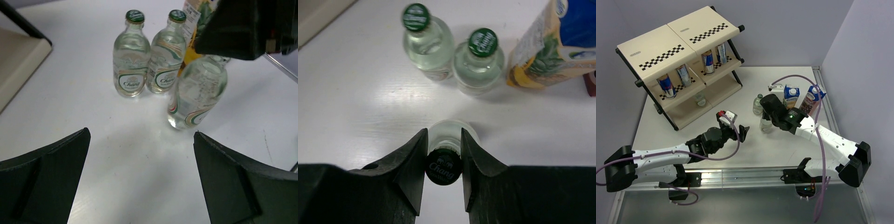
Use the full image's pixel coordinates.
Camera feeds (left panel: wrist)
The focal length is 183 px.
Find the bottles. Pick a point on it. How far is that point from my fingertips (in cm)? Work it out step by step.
Where the fingertips would meet: at (141, 134), depth: about 14.9 cm
Bottles: at (131, 58), depth: about 28.9 cm
Ahead = object depth - fingertip depth = 28.9 - 14.9 = 14.0 cm
Right of the fingertips: about -2.1 cm
Down from the fingertips: about -10.4 cm
Straight-line distance = sqrt(ahead^2 + right^2 + down^2) = sqrt(14.0^2 + (-2.1)^2 + (-10.4)^2) = 17.6 cm
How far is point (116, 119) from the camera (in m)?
0.35
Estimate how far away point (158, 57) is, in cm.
31.3
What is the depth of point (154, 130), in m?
0.35
